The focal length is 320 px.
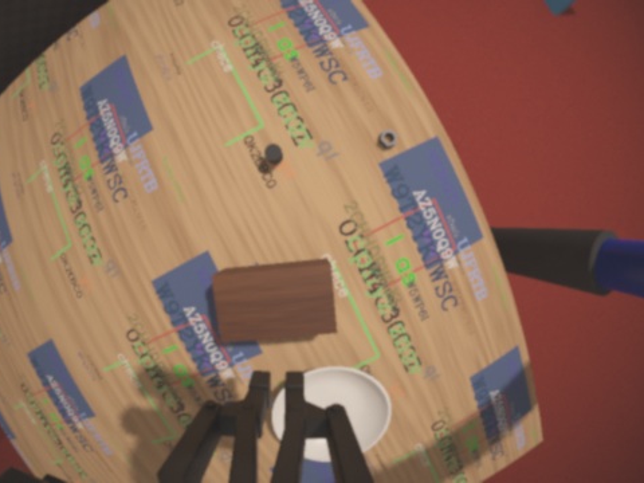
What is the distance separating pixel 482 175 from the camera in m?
1.14

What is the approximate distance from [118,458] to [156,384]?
16.7cm

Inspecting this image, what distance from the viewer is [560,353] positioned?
3.973 ft

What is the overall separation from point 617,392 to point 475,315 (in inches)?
84.59

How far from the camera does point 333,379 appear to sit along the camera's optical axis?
316 mm

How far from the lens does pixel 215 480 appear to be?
32.2cm

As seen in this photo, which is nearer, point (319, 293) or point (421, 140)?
point (319, 293)

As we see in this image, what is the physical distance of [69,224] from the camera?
29.7 centimetres

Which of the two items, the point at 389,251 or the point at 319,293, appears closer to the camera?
the point at 319,293

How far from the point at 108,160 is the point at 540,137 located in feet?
5.01

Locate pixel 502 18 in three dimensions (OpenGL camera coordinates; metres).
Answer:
(0.887, 1.064, -1.117)

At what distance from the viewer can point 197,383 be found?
0.31 meters

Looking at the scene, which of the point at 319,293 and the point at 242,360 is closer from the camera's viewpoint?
the point at 319,293

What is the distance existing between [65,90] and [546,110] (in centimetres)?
166.7

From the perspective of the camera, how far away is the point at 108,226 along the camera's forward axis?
30.0 cm

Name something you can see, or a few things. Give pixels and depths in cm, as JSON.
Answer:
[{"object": "nut", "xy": [388, 133], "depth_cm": 30.6}, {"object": "block", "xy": [275, 301], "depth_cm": 26.4}, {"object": "cap", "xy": [274, 153], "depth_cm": 28.6}, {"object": "bowl", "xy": [348, 392], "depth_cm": 31.9}]

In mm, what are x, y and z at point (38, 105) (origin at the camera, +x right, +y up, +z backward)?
(-379, 186, -285)

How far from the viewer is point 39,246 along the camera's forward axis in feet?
0.97
